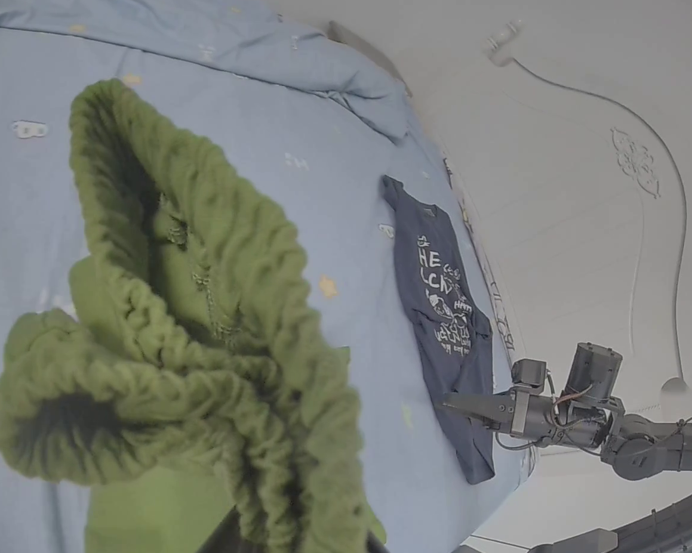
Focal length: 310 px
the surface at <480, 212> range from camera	103.6 cm
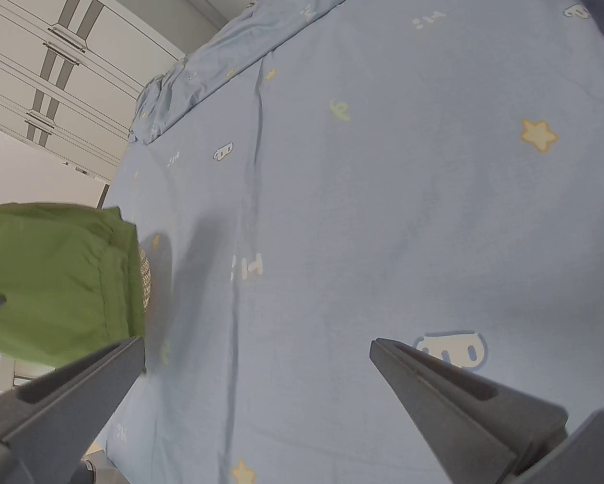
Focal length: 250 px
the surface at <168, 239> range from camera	43.1 cm
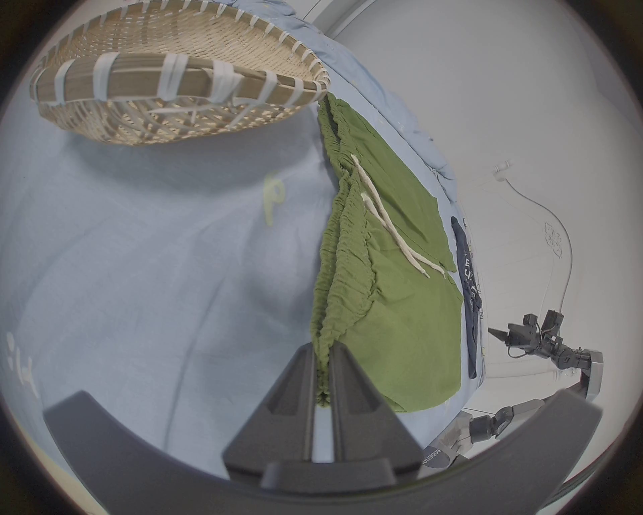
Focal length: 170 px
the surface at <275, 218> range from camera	13.3 cm
